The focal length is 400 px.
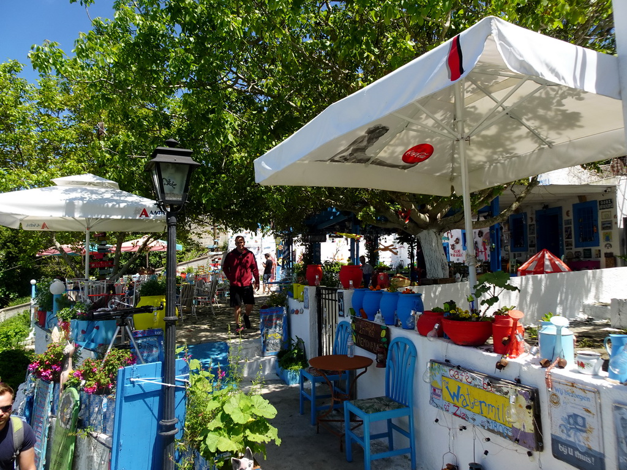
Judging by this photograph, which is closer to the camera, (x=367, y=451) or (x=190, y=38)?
(x=367, y=451)

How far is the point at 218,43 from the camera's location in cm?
550

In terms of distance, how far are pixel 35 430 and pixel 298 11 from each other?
5.57m

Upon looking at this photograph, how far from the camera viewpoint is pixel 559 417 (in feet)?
7.45

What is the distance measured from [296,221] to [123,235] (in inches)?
201

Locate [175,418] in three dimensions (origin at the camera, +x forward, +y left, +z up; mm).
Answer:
(3105, 1073, -1425)

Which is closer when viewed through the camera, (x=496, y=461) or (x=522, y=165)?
(x=496, y=461)

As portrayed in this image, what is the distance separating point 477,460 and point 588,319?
3.71 meters

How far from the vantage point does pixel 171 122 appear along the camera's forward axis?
7.26 meters

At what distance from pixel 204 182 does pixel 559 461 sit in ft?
17.8

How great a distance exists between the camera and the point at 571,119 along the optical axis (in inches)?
138

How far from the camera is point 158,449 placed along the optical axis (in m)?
3.16

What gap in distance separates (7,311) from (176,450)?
15.3 m

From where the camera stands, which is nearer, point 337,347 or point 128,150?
point 337,347

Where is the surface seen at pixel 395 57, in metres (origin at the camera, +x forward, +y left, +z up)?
(4.79, -0.98, 2.12)

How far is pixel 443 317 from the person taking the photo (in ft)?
10.7

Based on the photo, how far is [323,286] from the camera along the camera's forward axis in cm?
630

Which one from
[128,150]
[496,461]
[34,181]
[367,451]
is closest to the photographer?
[496,461]

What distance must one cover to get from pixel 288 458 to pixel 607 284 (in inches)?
227

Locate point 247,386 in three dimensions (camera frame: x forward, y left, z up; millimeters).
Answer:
(5777, 960, -2190)

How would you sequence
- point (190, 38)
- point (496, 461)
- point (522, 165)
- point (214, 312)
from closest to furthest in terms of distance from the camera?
point (496, 461)
point (522, 165)
point (190, 38)
point (214, 312)

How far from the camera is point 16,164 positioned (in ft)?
38.0

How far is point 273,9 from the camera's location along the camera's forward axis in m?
4.61
